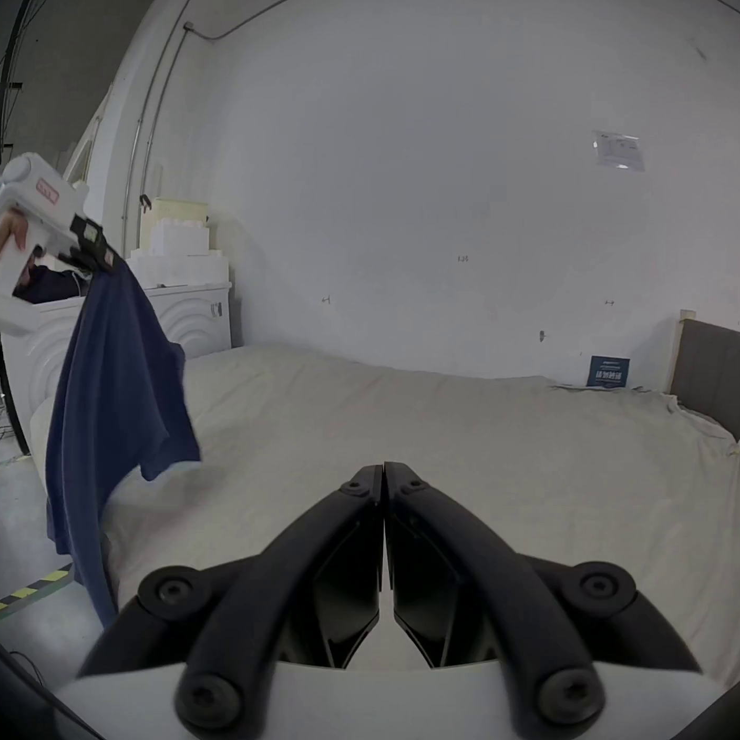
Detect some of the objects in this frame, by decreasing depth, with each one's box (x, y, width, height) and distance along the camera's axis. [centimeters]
- white foam block: [150, 219, 59, 37]; 116.4 cm
- white foam block: [127, 250, 102, 39]; 107.3 cm
- dark blue box: [587, 356, 43, 32]; 98.9 cm

